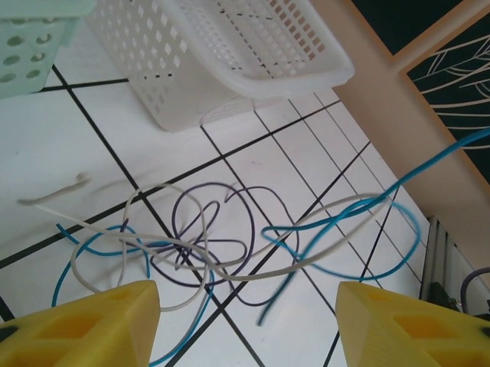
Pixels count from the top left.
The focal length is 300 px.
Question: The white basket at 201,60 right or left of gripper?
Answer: Left.

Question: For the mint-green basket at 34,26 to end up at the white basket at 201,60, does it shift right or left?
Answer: Right.

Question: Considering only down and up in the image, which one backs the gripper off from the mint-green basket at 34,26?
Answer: Down.

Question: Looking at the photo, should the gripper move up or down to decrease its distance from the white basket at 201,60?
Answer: Up.

